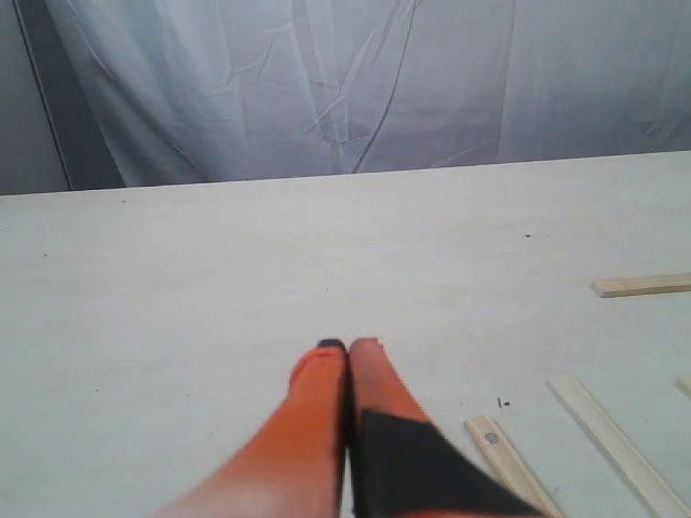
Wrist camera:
| Vertical direction from the tool axis to the narrow plain pale-wood strip at (x=634, y=468) in wrist view | Down. |
| hand lateral shift for the narrow plain pale-wood strip at (x=634, y=468) | 0.166 m to the right. |
| fingertip approach offset of the narrow plain pale-wood strip at (x=634, y=468) | 0.143 m. |
